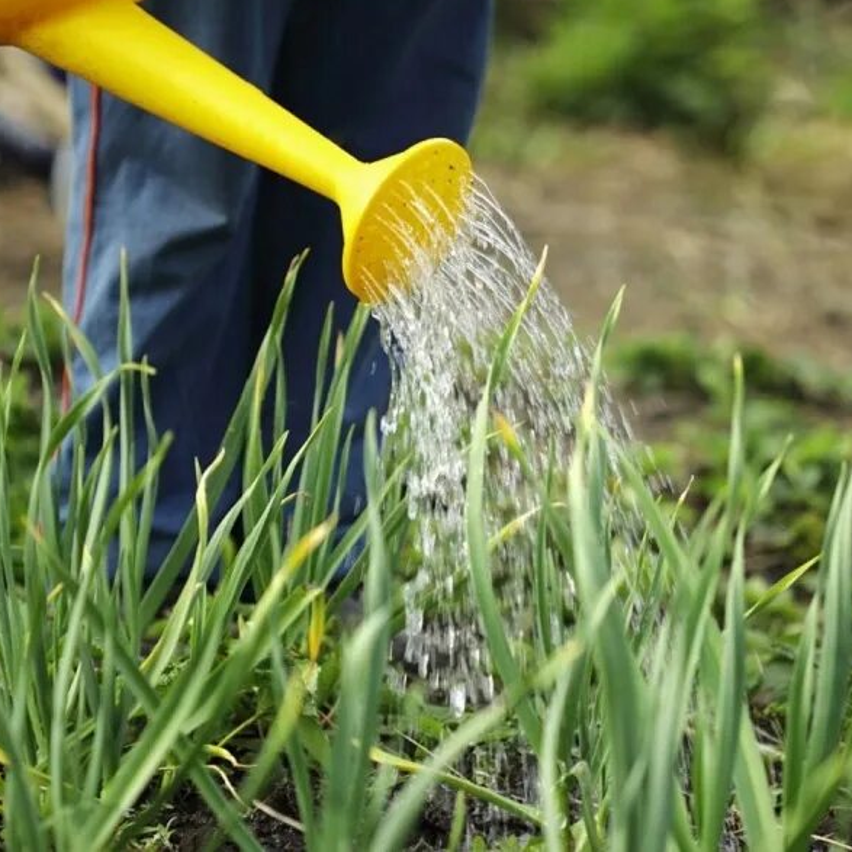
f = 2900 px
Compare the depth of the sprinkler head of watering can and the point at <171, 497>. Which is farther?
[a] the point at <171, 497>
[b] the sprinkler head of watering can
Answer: a
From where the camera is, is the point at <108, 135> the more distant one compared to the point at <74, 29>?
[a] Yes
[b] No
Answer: a
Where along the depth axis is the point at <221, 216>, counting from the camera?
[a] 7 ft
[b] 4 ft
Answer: a
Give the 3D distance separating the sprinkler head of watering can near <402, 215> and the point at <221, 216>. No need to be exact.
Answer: 1 ft
